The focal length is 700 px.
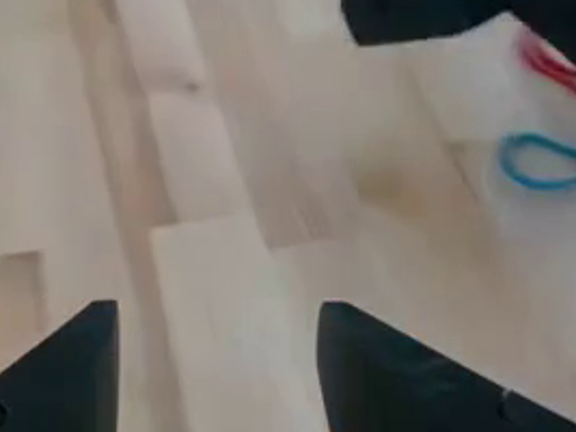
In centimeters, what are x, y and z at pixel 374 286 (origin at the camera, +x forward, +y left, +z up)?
(27.2, -3.1, -2.6)

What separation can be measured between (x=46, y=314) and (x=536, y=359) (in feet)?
0.574

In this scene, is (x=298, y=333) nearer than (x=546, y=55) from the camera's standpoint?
Yes

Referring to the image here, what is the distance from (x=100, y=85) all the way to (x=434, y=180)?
155mm

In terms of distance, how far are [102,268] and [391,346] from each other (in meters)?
0.193

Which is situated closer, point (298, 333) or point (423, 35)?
point (423, 35)

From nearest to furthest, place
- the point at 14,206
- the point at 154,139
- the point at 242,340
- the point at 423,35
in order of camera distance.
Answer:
the point at 423,35 < the point at 242,340 < the point at 14,206 < the point at 154,139

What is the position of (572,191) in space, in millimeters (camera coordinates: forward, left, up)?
(307, -112, 10)

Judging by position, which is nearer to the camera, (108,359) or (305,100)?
(108,359)

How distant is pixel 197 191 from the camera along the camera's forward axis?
0.952ft

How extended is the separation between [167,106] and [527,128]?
15.7cm

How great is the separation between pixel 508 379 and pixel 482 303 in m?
0.029

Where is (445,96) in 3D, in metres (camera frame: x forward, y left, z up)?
(0.332, -0.068, 0.054)

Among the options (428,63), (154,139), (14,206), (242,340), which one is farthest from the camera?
(428,63)

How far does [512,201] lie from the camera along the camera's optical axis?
0.988ft

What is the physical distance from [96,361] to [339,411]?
0.117ft

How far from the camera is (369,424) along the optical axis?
89 millimetres

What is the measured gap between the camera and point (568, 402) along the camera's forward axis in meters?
0.254

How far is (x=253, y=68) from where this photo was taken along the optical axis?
0.334 meters

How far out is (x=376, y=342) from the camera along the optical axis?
93mm

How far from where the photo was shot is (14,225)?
0.272 meters

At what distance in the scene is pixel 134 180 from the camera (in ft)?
0.953

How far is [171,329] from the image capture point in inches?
9.99
